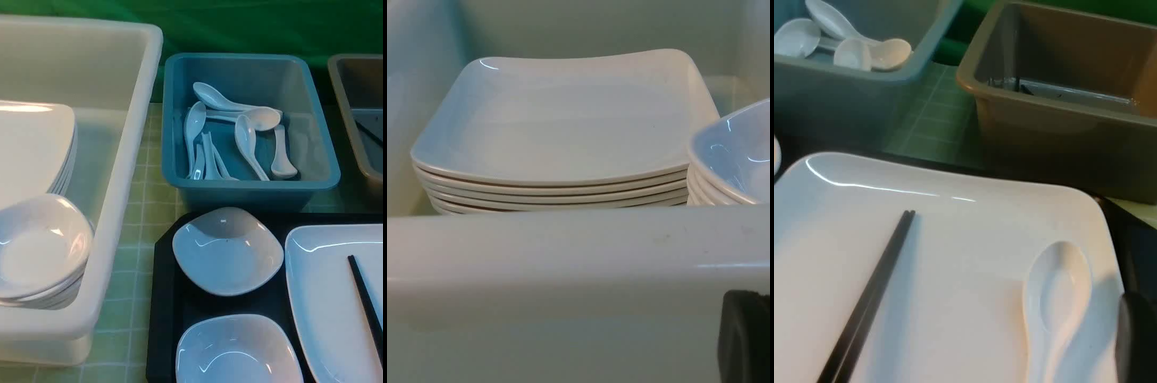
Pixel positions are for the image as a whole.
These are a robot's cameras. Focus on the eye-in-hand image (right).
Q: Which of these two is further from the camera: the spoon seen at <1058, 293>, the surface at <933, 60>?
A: the surface at <933, 60>
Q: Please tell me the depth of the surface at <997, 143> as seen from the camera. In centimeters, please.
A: 40.2 centimeters
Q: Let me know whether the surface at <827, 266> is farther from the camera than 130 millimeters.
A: yes
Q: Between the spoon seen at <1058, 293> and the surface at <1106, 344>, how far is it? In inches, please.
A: 1.8 inches
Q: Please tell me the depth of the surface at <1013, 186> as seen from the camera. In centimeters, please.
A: 37.9 centimeters
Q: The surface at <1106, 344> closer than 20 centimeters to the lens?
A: no
